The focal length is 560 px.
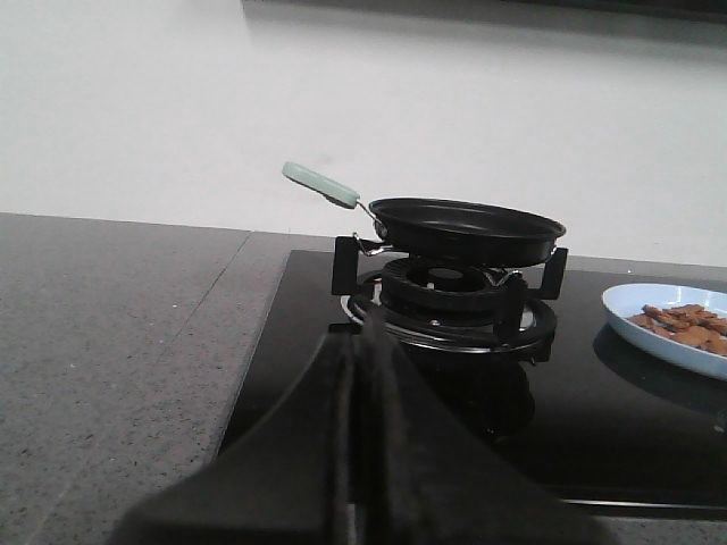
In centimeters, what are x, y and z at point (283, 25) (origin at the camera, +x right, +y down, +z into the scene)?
(-9.8, -26.9, 67.9)

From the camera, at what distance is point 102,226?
0.71 meters

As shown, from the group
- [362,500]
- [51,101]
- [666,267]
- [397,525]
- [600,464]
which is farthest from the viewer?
[666,267]

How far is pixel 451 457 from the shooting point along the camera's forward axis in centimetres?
7.3

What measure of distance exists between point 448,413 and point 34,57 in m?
0.77

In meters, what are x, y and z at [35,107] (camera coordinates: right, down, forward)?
(-0.408, -0.174, 0.697)

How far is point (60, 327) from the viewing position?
1.346 feet

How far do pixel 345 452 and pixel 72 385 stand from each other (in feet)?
0.99

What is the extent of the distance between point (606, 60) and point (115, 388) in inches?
26.10

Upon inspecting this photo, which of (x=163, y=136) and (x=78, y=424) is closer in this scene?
(x=78, y=424)

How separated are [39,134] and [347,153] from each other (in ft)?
1.27

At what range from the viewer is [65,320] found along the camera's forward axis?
422 millimetres

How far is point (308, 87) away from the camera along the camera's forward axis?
70.2cm

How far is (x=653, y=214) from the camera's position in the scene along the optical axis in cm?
76.5

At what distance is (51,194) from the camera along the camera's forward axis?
28.79 inches

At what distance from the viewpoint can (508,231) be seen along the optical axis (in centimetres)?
52.1

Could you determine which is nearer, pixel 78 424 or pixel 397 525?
pixel 397 525

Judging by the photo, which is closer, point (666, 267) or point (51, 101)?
point (51, 101)

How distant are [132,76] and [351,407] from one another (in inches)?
27.34

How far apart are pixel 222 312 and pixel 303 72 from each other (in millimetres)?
363

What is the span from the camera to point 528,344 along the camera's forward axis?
0.42m

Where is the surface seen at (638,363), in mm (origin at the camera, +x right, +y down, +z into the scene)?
(207, 88, 423)

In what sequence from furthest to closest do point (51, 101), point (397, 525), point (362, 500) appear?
point (51, 101) → point (362, 500) → point (397, 525)
